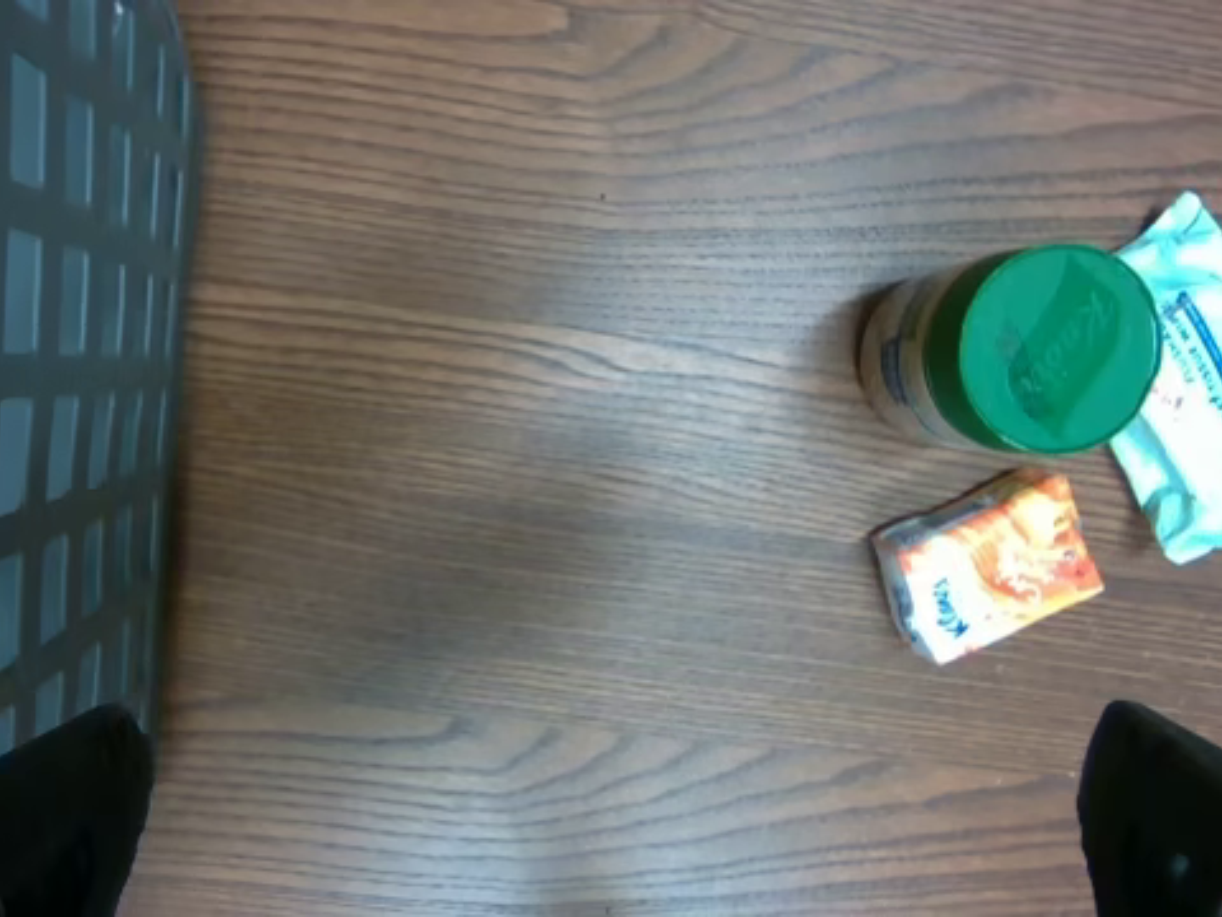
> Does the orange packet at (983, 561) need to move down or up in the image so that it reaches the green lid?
up
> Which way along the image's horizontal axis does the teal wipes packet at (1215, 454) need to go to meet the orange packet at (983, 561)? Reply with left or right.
left
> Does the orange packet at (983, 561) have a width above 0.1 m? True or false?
false
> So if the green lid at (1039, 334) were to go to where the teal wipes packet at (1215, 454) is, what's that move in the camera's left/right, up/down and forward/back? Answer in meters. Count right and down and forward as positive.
[0.111, 0.034, 0.077]
